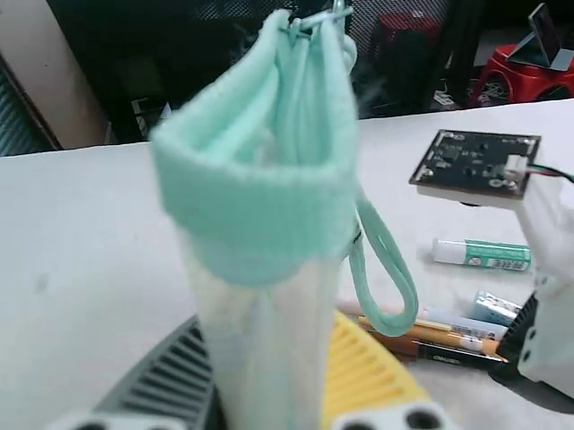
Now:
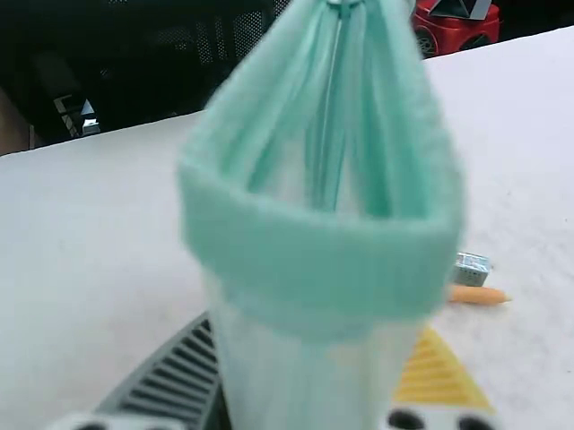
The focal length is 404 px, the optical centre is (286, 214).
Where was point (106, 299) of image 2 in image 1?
[164, 296]
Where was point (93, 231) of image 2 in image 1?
[161, 228]
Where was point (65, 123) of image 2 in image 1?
[139, 123]
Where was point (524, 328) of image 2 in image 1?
out of view
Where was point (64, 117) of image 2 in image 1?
[138, 118]
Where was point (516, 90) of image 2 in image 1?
out of view
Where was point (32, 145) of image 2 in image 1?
[107, 140]
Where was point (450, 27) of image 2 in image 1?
[528, 75]
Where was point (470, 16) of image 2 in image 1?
[551, 66]
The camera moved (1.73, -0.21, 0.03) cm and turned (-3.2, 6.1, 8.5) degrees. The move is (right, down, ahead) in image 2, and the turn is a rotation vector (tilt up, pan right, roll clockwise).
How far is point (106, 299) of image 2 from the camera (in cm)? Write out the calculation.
Match in image 1: (164, 296)
Lens distortion: small
With the camera's turn undone = (164, 296) rotated by (3.2, -6.1, -8.5) degrees = (130, 296)
Disparity in x = 130 − 106 = 24 px
Pixels from centre = 130 − 286 = -156 px
Depth = (focal length × move right − pixels from centre × move ahead) ÷ disparity = (404 × 1.73 − (-156) × 0.03) ÷ 24 = (698.92 − (-4.68)) ÷ 24 = 703.6 ÷ 24 = 29.3 cm
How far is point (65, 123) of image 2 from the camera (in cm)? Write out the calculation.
Match in image 1: (139, 123)
Lens distortion: small
With the camera's turn undone = (139, 123) rotated by (3.2, -6.1, -8.5) degrees = (71, 122)
Disparity in x = 71 − 65 = 6 px, too small to triangulate
Estimated depth ≈ 143.6 cm
